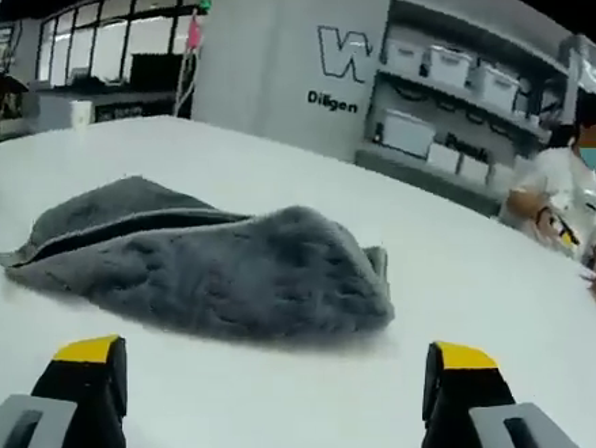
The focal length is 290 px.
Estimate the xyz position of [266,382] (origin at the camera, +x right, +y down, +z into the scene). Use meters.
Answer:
(-0.019, 0.112, 0.182)

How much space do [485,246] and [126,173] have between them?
75.0 centimetres

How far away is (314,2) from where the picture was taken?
6.692 feet

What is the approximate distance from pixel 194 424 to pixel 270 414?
0.05 metres

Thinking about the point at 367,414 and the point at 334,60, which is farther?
the point at 334,60

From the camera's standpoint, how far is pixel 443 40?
1.83 meters

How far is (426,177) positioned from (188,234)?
239.4 cm

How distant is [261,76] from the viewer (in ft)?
7.86

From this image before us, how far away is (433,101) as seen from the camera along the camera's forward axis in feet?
6.96

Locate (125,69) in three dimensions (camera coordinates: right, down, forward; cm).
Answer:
(-261.2, -239.9, 339.5)

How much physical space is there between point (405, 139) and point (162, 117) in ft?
5.50

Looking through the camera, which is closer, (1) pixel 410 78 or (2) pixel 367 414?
(2) pixel 367 414

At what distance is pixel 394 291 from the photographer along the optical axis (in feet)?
1.06

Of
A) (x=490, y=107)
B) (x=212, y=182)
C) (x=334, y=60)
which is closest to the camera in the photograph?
(x=212, y=182)

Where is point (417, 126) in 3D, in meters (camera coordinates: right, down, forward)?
(0.895, -0.699, 1.911)

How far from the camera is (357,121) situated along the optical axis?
2386mm

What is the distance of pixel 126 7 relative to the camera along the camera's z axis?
9.736 feet

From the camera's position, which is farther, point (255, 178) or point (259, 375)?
point (255, 178)

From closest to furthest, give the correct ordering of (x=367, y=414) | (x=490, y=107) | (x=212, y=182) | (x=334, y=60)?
(x=367, y=414)
(x=212, y=182)
(x=490, y=107)
(x=334, y=60)

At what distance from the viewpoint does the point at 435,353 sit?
9.8cm

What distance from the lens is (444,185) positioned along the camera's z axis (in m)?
2.23

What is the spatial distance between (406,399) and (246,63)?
276.6 cm

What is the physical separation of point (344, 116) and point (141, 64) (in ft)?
9.18
